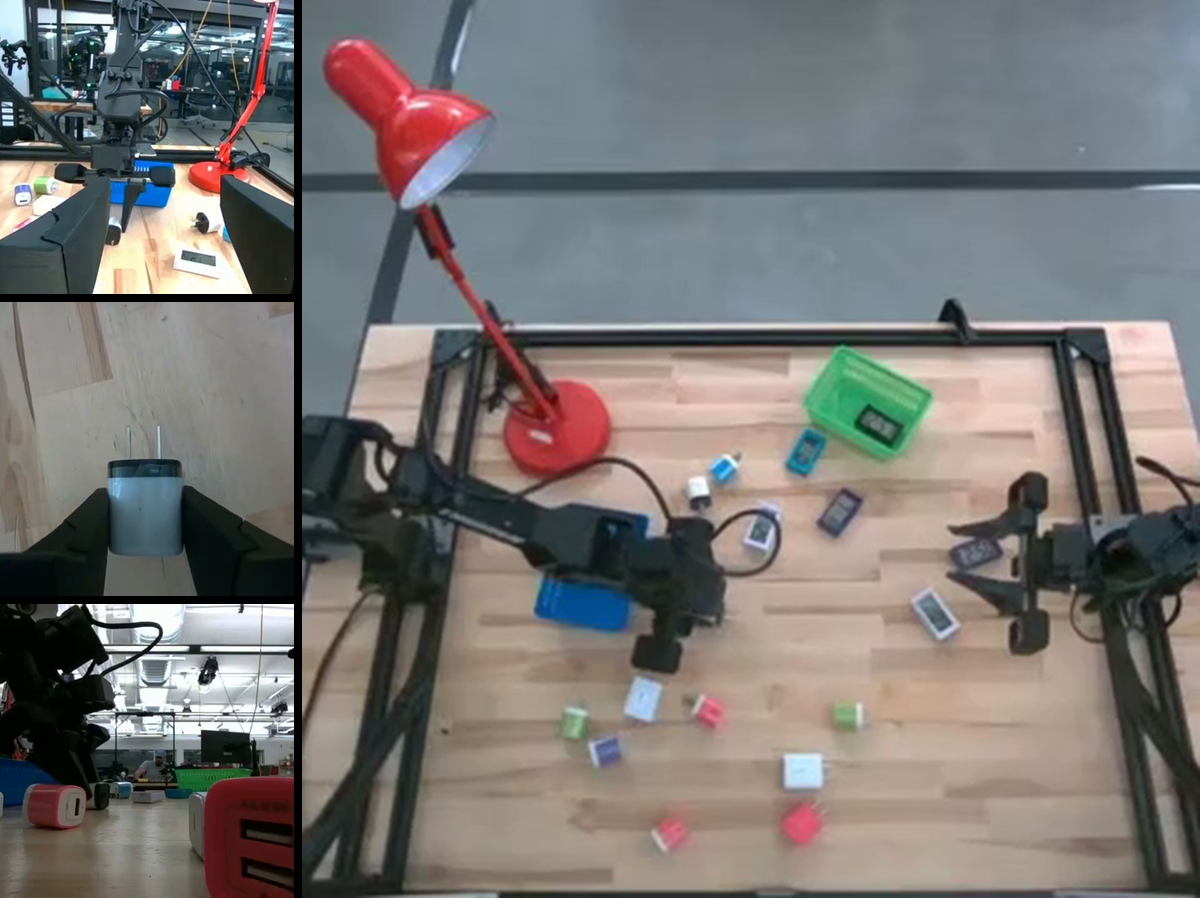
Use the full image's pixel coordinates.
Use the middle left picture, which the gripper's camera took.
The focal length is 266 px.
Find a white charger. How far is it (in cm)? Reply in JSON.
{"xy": [144, 509], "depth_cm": 8.4}
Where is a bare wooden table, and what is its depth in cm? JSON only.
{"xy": [251, 392], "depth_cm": 12.2}
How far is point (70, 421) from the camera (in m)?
0.129
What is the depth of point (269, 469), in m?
0.113
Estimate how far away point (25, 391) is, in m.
0.135
